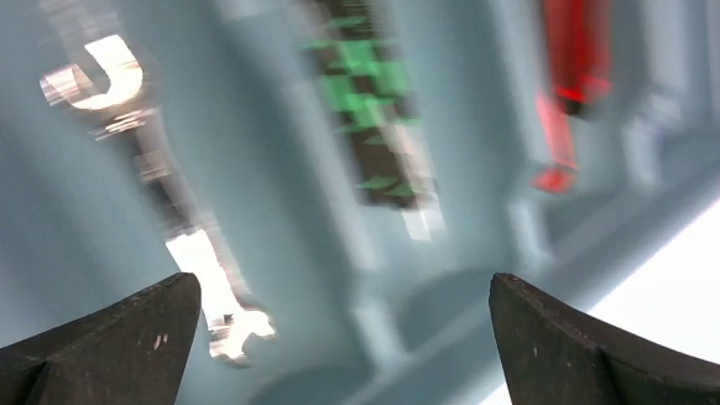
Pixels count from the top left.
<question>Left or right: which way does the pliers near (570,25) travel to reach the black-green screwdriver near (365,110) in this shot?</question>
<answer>left</answer>
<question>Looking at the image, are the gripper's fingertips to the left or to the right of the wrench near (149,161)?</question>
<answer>right</answer>
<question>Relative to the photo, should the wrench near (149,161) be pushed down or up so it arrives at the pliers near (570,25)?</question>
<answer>up</answer>
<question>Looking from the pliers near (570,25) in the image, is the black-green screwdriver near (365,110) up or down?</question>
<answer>down</answer>
